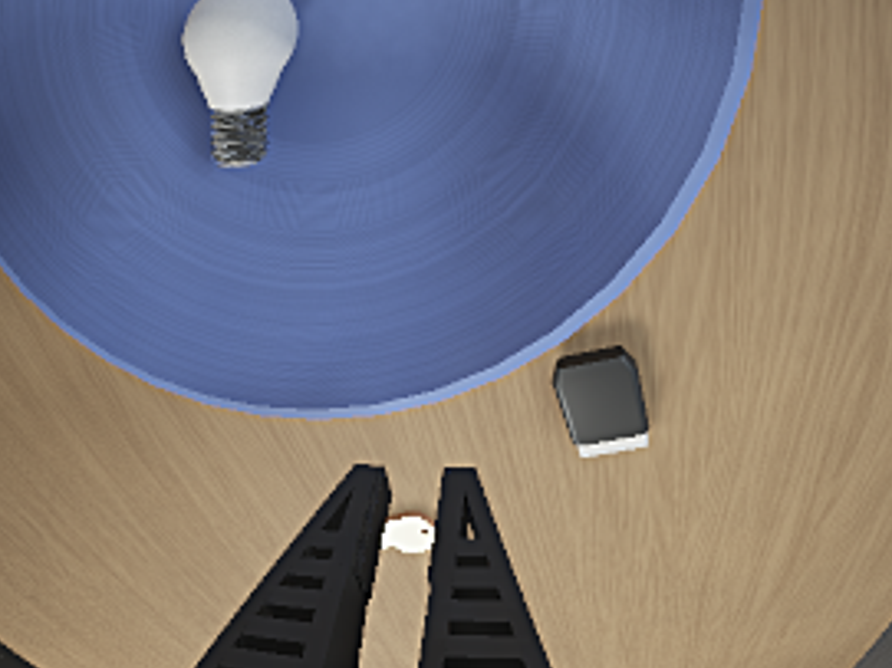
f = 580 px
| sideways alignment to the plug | 4.0 cm right |
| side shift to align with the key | 3.3 cm left |
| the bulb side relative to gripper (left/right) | Left |
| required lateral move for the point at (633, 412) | Right |
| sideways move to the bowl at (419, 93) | 0.7 cm left |
